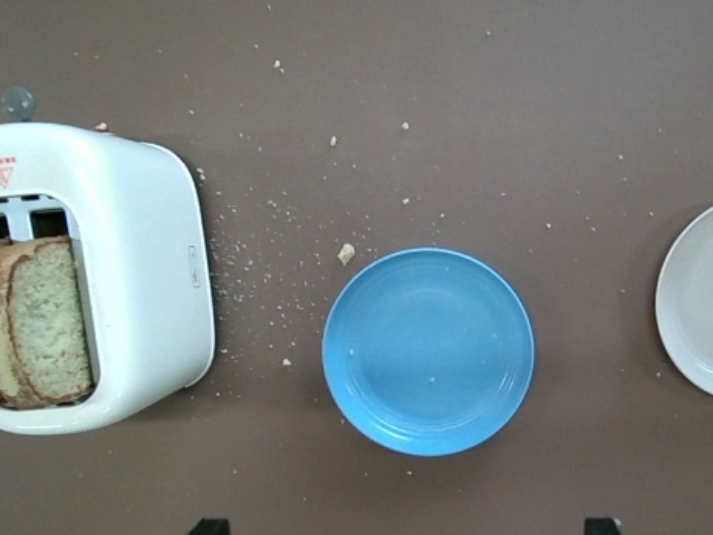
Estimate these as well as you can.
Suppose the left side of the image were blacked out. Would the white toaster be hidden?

Yes.

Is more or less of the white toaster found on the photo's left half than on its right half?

More.

